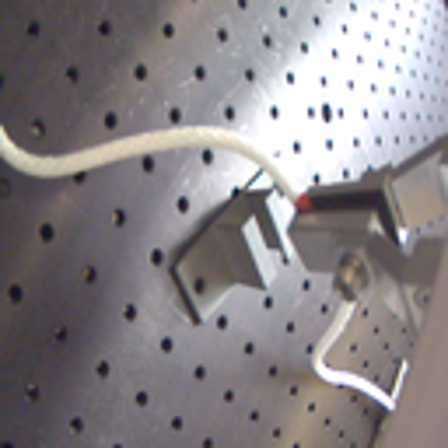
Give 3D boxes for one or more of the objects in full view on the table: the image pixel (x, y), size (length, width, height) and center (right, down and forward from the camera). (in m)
gray metal bracket: [243, 243], [0.059, 0.040, 0.029], [0.009, 0.016, 0.193] m

